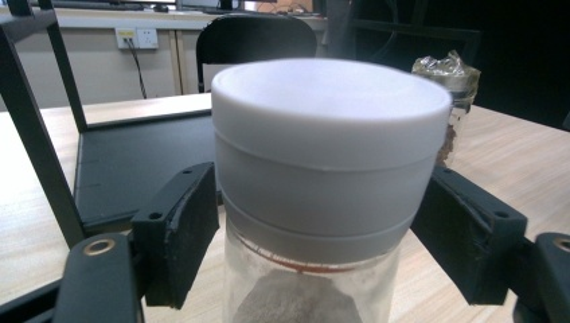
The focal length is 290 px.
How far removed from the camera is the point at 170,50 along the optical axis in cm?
160.6

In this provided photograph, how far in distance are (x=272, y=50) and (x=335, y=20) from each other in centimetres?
77.0

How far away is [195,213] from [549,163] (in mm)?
449

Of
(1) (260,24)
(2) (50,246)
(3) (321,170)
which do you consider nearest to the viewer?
(3) (321,170)

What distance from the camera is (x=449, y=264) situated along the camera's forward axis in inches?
3.16

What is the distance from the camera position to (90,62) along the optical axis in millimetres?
1432

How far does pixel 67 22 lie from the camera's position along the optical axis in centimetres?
133.3

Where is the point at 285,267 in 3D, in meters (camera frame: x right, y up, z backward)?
(0.000, -0.025, -0.069)

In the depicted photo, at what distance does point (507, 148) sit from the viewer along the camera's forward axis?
39.8 centimetres

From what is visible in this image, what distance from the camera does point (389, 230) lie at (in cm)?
6.7

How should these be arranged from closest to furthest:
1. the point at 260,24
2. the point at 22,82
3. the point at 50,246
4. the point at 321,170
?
the point at 321,170 < the point at 22,82 < the point at 50,246 < the point at 260,24

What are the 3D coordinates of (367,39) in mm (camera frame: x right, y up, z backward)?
(516, 768, -1824)

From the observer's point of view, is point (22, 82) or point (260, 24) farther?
point (260, 24)

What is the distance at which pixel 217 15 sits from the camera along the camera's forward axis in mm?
1741

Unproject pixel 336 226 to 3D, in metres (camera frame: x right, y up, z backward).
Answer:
(0.011, -0.014, -0.062)

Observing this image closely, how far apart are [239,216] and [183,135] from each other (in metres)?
0.37

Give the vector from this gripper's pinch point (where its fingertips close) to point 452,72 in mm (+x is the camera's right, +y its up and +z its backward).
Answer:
(130, 83, -129)

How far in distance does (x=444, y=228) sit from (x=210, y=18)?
183.0 centimetres

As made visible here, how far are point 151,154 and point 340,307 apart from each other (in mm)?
331

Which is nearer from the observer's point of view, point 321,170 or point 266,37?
point 321,170

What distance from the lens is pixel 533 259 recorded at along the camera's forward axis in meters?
0.06

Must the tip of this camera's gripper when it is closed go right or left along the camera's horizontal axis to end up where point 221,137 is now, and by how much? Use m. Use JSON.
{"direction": "left", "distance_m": 0.023}

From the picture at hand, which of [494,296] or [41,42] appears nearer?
[494,296]

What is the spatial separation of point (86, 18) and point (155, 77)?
1.284 ft

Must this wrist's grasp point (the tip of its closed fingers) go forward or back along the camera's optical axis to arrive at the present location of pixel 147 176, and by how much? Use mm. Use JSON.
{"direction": "forward", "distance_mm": 186}

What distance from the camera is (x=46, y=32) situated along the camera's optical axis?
4.280 feet

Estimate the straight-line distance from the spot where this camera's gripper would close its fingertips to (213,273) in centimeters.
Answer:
13.5
